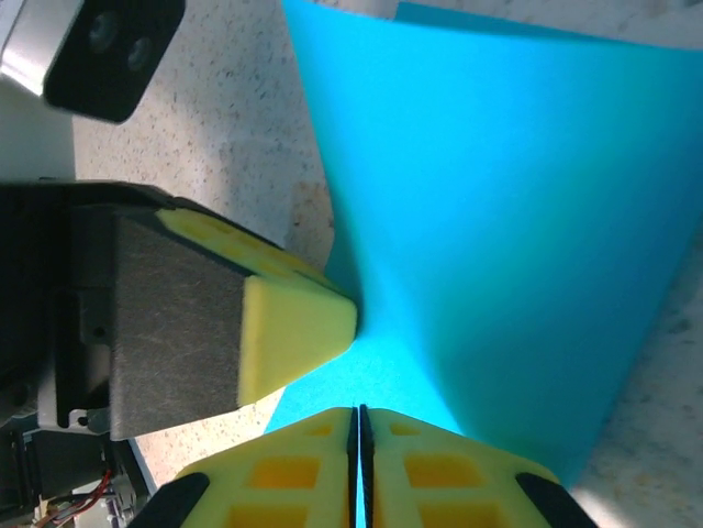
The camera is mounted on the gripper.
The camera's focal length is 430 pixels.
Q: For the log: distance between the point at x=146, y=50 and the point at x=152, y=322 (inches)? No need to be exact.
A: I'd say 3 inches.
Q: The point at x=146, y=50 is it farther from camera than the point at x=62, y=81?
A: Yes
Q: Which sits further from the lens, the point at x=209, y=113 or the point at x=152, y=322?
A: It would be the point at x=209, y=113.
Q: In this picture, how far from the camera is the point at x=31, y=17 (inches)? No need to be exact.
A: 4 inches from the camera.
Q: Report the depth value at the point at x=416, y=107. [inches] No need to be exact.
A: 4 inches or so.
